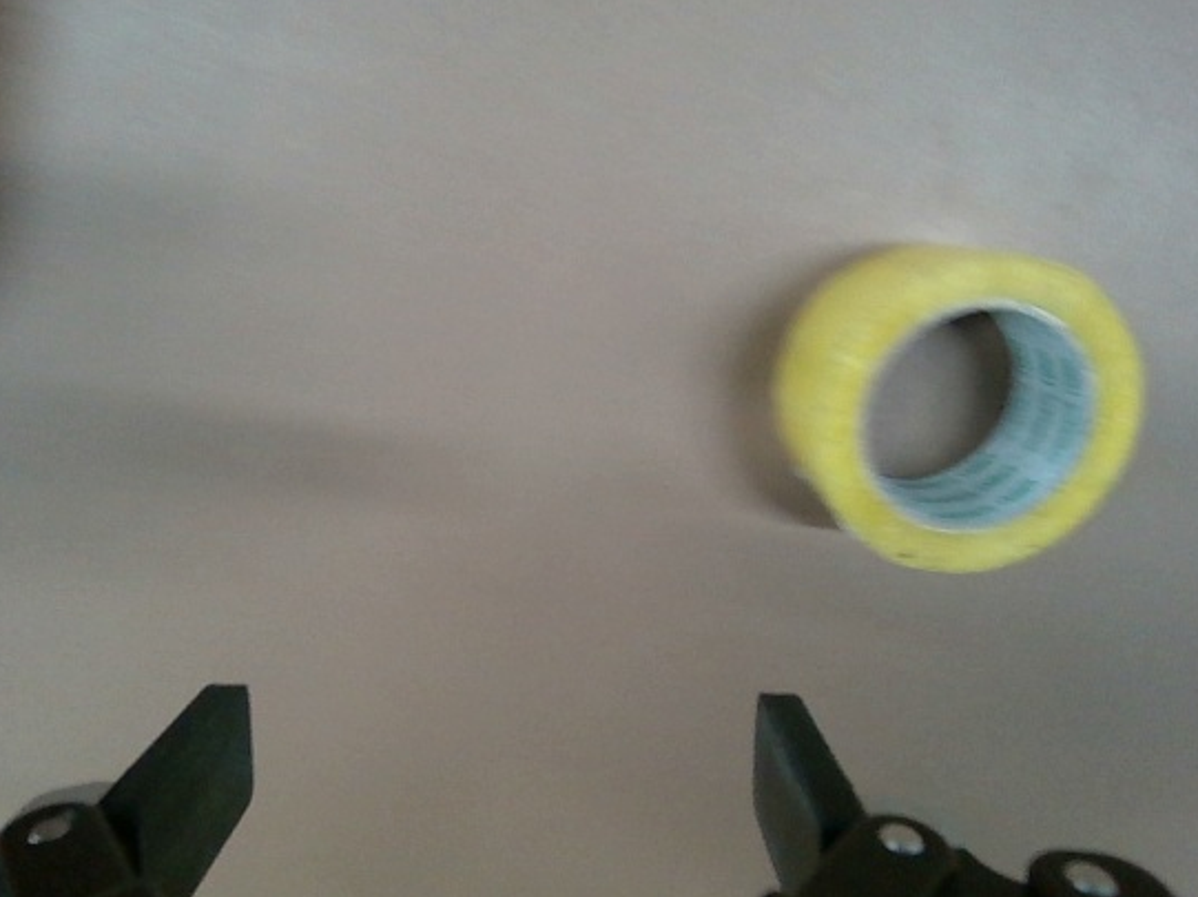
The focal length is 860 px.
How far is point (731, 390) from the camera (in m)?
0.332
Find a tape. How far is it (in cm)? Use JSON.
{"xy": [1061, 444], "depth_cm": 30.3}
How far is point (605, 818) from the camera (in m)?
0.384
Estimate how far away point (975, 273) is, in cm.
27.5
